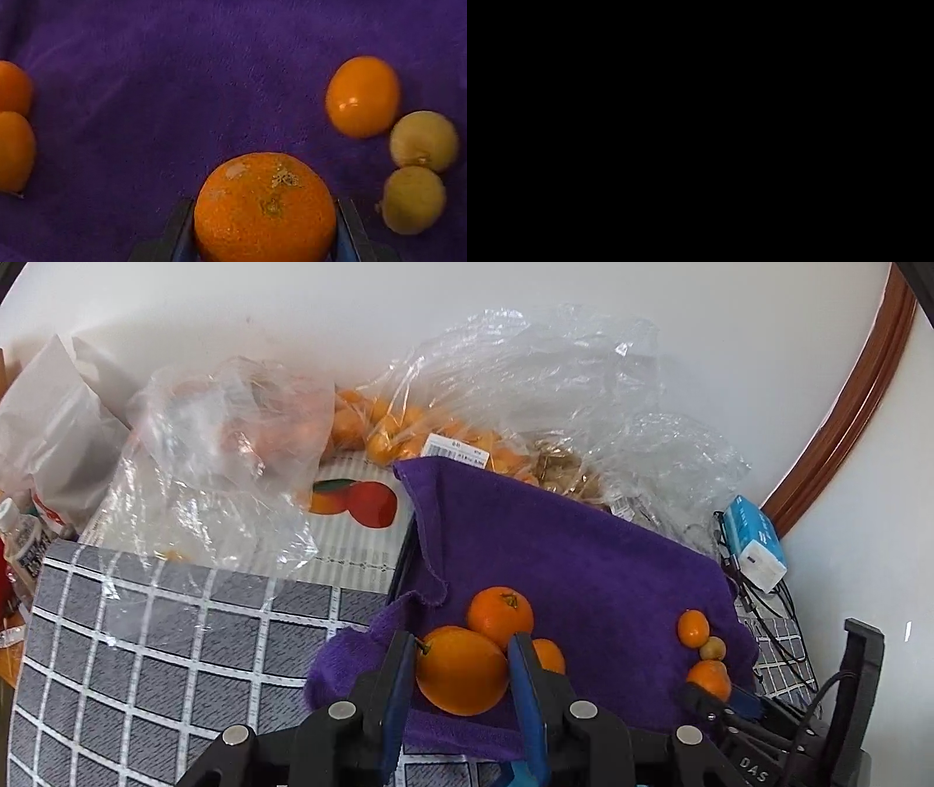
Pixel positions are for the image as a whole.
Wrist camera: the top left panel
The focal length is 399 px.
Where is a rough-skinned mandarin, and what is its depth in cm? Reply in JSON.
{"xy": [265, 221], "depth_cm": 9.8}
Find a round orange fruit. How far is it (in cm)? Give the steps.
Position in the image: (363, 94)
Edge pixels: (356, 138), (370, 56)
Apparent size = √((370 − 356)² + (138 − 56)²) = 83 px
True size ≈ 3.5 cm
Depth = focal length × true size / apparent size = 399 × 3.5 / 83 = 16.8 cm
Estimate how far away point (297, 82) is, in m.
0.19
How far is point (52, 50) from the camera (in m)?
0.24
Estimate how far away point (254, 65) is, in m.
0.20
